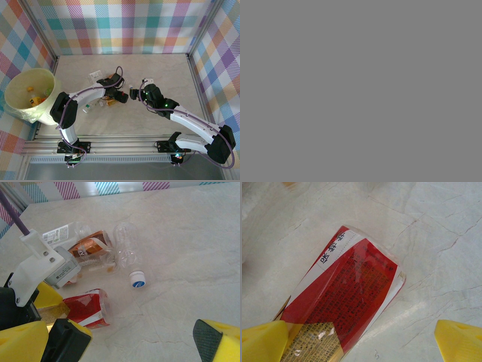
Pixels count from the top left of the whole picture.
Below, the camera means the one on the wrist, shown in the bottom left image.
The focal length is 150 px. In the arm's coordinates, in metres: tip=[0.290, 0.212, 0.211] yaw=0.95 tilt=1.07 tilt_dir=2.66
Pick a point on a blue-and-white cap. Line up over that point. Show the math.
Blue-and-white cap: pixel (138, 279)
Going straight down, the gripper lands at: (149, 355)
Gap right in the picture ≈ -0.002 m
Gap up in the picture ≈ 0.126 m
Picture right, in the arm's axes = (cos(yaw), sin(yaw)) = (cos(0.95), sin(0.95)) = (0.582, 0.813)
Picture up, in the arm's axes = (-sin(yaw), cos(yaw)) = (-0.813, 0.582)
Move = gap right × picture right + gap up × picture up = -0.002 × (0.582, 0.813) + 0.126 × (-0.813, 0.582) = (-0.104, 0.072) m
Target = tip + move = (0.290, 0.212) + (-0.104, 0.072) = (0.186, 0.284) m
Distance to move = √((-0.104)² + 0.072²) = 0.126 m
Lined up before moving (within 0.02 m)? 0.126 ≥ 0.02, so no
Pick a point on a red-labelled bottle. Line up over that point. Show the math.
Red-labelled bottle: pixel (88, 309)
Going straight down, the gripper lands at: (149, 355)
Gap right in the picture ≈ -0.092 m
Gap up in the picture ≈ 0.068 m
Picture right, in the arm's axes = (cos(yaw), sin(yaw)) = (cos(0.95), sin(0.95)) = (0.582, 0.813)
Picture up, in the arm's axes = (-sin(yaw), cos(yaw)) = (-0.813, 0.582)
Move = gap right × picture right + gap up × picture up = -0.092 × (0.582, 0.813) + 0.068 × (-0.813, 0.582) = (-0.109, -0.035) m
Target = tip + move = (0.290, 0.212) + (-0.109, -0.035) = (0.181, 0.177) m
Distance to move = √((-0.109)² + (-0.035)²) = 0.114 m
Lined up before moving (within 0.02 m)? 0.114 ≥ 0.02, so no
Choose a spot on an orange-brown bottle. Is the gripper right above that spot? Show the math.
Orange-brown bottle: pixel (90, 248)
Going straight down, the gripper lands at: (149, 355)
Gap right in the picture ≈ -0.108 m
Gap up in the picture ≈ 0.224 m
Picture right, in the arm's axes = (cos(yaw), sin(yaw)) = (cos(0.95), sin(0.95)) = (0.582, 0.813)
Picture up, in the arm's axes = (-sin(yaw), cos(yaw)) = (-0.813, 0.582)
Move = gap right × picture right + gap up × picture up = -0.108 × (0.582, 0.813) + 0.224 × (-0.813, 0.582) = (-0.245, 0.043) m
Target = tip + move = (0.290, 0.212) + (-0.245, 0.043) = (0.045, 0.255) m
Distance to move = √((-0.245)² + 0.043²) = 0.249 m
Lined up (within 0.02 m)? 0.249 ≥ 0.02, so no
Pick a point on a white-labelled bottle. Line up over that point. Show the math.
White-labelled bottle: pixel (60, 233)
Going straight down, the gripper lands at: (149, 355)
Gap right in the picture ≈ -0.210 m
Gap up in the picture ≈ 0.306 m
Picture right, in the arm's axes = (cos(yaw), sin(yaw)) = (cos(0.95), sin(0.95)) = (0.582, 0.813)
Picture up, in the arm's axes = (-sin(yaw), cos(yaw)) = (-0.813, 0.582)
Move = gap right × picture right + gap up × picture up = -0.210 × (0.582, 0.813) + 0.306 × (-0.813, 0.582) = (-0.371, 0.007) m
Target = tip + move = (0.290, 0.212) + (-0.371, 0.007) = (-0.081, 0.219) m
Distance to move = √((-0.371)² + 0.007²) = 0.371 m
Lined up before moving (within 0.02 m)? 0.371 ≥ 0.02, so no
